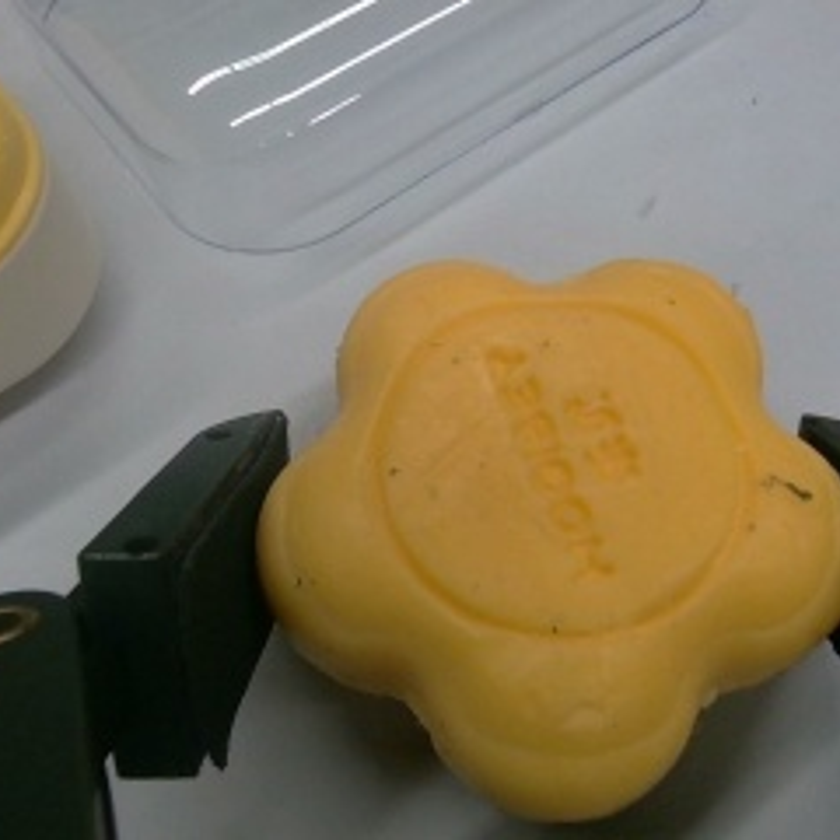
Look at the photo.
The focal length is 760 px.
| depth to the flower-shaped yellow soap bar @ [561, 540] | 6.5cm. |
| true width of the flower-shaped yellow soap bar @ [561, 540] | 5.2cm. |
